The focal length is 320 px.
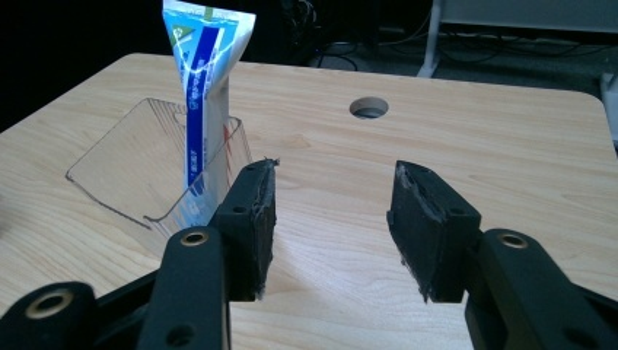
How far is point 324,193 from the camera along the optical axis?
1.047ft

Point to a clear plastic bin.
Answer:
[137, 168]

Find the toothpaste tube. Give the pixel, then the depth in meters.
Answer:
[200, 110], 0.189 meters

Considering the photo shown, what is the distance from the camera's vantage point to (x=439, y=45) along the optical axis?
1776 millimetres

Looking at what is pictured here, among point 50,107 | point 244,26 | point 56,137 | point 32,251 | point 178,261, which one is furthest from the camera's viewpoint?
point 50,107

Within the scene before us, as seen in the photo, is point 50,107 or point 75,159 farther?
point 50,107

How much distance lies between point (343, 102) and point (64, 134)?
416 mm

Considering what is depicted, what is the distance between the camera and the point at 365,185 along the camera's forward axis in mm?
318

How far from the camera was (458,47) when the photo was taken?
5.710 ft

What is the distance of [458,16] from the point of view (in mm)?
1412

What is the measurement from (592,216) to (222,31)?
12.54 inches

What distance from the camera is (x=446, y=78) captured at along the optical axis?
1551 mm

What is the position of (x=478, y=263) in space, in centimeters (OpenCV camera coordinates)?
(3.8, 2.0, 7.0)

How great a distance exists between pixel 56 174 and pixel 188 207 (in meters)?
0.33

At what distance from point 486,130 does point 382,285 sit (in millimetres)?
218

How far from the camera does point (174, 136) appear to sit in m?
0.28

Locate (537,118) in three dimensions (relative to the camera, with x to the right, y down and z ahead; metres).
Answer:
(0.254, -0.062, 0.349)

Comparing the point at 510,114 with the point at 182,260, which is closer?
the point at 182,260

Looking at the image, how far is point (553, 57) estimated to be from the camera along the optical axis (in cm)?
155.6
